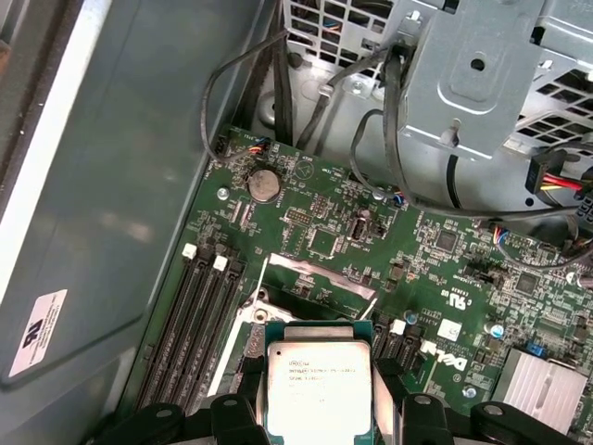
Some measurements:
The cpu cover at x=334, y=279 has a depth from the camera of 23.8 centimetres.
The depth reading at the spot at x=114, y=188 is 14.6 centimetres.
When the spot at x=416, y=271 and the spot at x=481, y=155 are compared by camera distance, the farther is the spot at x=416, y=271.
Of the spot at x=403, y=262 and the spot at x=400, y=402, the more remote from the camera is the spot at x=403, y=262.
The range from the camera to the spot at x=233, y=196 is 24.0 centimetres.
